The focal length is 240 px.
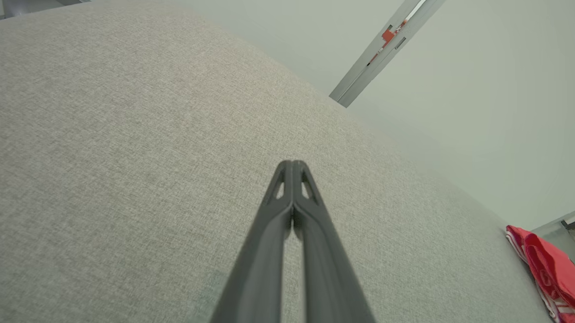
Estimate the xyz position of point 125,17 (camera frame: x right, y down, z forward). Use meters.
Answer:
(-0.201, -0.179, 0.281)

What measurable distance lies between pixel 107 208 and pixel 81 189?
0.02 metres

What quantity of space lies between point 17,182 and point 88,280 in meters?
0.07

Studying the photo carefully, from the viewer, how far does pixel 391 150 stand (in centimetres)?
41.8

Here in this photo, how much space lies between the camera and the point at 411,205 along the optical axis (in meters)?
0.33

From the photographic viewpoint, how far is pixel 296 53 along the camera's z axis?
0.70 metres

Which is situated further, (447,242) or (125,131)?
(447,242)

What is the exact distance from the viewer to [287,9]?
63.1 centimetres

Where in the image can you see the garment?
(556,276)

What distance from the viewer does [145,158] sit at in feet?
0.58

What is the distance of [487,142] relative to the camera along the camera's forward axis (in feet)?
2.47

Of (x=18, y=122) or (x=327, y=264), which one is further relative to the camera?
(x=18, y=122)

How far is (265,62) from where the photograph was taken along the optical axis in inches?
15.25

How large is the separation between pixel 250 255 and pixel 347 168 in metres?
0.25

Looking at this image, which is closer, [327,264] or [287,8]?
[327,264]

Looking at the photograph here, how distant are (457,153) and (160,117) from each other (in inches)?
35.45

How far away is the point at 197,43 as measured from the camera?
316 mm

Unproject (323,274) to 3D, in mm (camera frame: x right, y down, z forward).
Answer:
(9, 28, 60)
